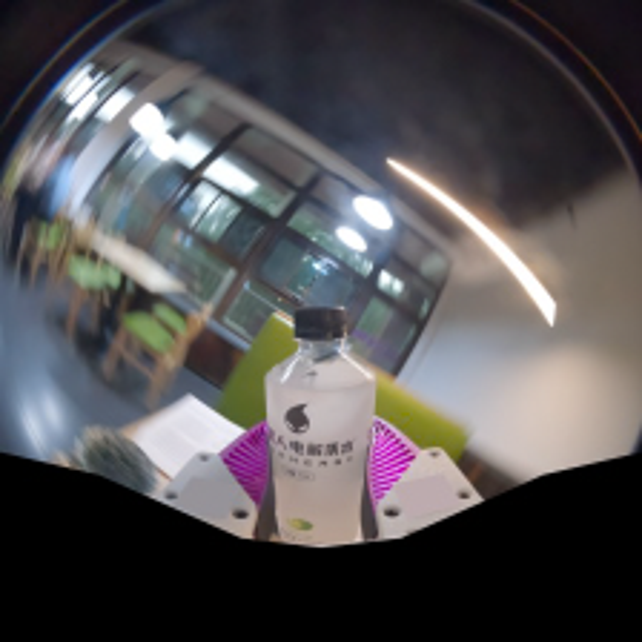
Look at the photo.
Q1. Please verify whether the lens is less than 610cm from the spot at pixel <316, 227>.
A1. Yes

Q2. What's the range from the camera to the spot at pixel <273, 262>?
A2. Approx. 287cm

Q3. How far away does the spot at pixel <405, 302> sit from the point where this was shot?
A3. Approx. 309cm

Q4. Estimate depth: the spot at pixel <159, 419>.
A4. Approx. 53cm

